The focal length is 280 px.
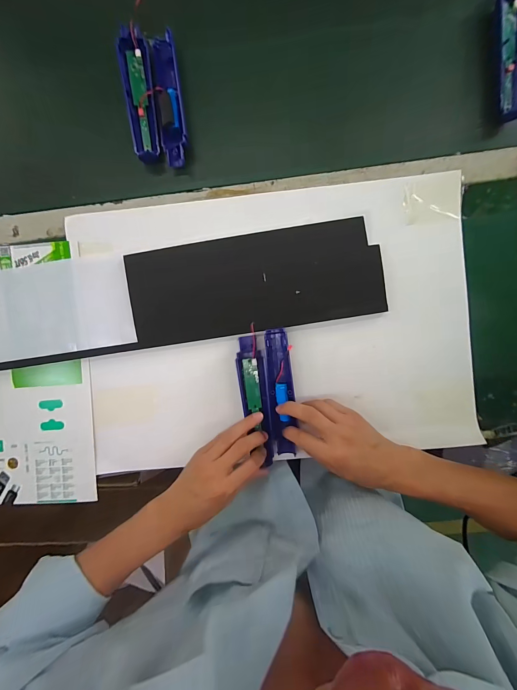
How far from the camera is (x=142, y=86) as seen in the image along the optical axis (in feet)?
1.284

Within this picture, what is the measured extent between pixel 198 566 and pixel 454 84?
2.358 feet

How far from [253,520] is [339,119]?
599mm

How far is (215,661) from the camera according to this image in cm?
17.4

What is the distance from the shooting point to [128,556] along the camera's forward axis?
0.318 meters

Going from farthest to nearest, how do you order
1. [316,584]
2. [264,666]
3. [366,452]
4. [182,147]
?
[182,147] > [366,452] > [316,584] > [264,666]

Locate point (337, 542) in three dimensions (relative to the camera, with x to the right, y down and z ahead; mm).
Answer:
(85, 211, 304)

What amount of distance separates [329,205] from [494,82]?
27.4 centimetres

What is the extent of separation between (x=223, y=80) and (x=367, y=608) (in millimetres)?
662

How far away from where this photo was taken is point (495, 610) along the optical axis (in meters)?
0.214

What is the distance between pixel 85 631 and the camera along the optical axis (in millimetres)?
293

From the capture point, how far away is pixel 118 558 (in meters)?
0.317

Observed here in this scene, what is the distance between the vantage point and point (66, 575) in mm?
313

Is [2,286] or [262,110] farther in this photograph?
[262,110]

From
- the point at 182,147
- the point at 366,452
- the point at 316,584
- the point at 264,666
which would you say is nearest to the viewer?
the point at 264,666

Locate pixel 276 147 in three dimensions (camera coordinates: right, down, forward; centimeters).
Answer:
(3.0, -32.6, 47.0)

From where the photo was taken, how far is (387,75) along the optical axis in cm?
39.0

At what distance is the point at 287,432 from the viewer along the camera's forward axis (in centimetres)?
36.7

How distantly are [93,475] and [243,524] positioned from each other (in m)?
0.222

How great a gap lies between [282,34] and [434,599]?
0.666m

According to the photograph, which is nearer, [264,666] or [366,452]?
[264,666]

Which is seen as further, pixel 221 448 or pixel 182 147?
pixel 182 147

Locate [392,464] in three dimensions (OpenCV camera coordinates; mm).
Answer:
(160, 143, 340)
